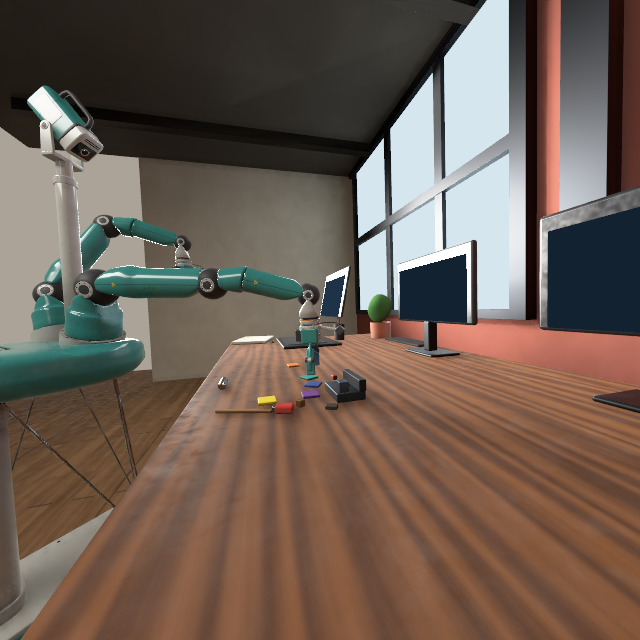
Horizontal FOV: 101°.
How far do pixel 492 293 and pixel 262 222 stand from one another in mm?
3486

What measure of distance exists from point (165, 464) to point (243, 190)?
448.2 centimetres

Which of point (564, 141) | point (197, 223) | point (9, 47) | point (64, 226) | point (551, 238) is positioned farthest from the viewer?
point (197, 223)

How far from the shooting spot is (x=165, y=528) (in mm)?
298

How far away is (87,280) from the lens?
0.724 meters

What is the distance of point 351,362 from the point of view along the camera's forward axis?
3.800ft

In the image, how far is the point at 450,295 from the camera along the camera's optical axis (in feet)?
3.738

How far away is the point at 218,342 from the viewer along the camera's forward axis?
162.94 inches

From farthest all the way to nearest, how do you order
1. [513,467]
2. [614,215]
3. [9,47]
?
1. [9,47]
2. [614,215]
3. [513,467]

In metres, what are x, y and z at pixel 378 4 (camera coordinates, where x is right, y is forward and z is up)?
(0.443, 1.974, 2.387)

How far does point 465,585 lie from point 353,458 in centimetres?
20.9

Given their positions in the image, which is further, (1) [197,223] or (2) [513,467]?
(1) [197,223]

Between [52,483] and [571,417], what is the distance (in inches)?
100.29

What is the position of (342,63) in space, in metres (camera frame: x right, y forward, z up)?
(0.211, 2.441, 2.400)

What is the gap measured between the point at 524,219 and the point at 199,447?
2078 millimetres

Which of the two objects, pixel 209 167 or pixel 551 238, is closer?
pixel 551 238

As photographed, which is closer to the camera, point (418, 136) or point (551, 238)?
point (551, 238)

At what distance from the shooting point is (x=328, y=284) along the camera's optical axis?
207.5 cm

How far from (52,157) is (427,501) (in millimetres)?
1319

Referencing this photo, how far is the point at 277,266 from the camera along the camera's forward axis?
4.323m

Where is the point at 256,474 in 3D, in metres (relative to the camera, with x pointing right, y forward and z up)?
(-0.095, 0.390, -0.231)

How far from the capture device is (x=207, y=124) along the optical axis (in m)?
3.136

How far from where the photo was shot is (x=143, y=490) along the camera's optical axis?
1.192 feet
